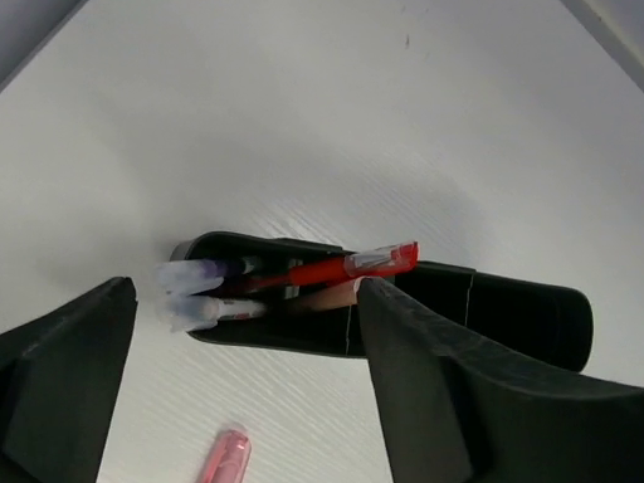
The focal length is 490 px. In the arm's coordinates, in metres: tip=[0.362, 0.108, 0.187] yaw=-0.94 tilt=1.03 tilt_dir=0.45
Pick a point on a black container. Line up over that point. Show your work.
Black container: at (540, 320)
Going straight down, the gripper lands at: (204, 286)
Error right in the image ≈ 0.208 m
Error up in the image ≈ -0.022 m
Image right, in the arm's axes = (cos(yaw), sin(yaw)) = (cos(-0.94), sin(-0.94)) = (0.590, -0.808)
Image up, in the arm's axes = (-sin(yaw), cos(yaw)) = (0.808, 0.590)
Move = error right × image right + error up × image up = 0.208 × (0.590, -0.808) + (-0.022) × (0.808, 0.590) = (0.105, -0.181) m
Goal = tip + move = (0.362, 0.108) + (0.105, -0.181) = (0.467, -0.073) m
Length of the move = √(0.105² + (-0.181)²) = 0.209 m
Already lined up (within 0.02 m)? 0.209 ≥ 0.02, so no
